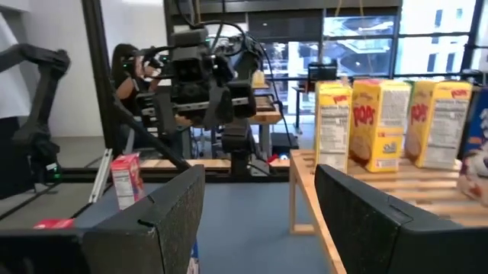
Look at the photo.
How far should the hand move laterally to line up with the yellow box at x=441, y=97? 25.6 centimeters to the right
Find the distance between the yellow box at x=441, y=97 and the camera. 32.6 centimeters
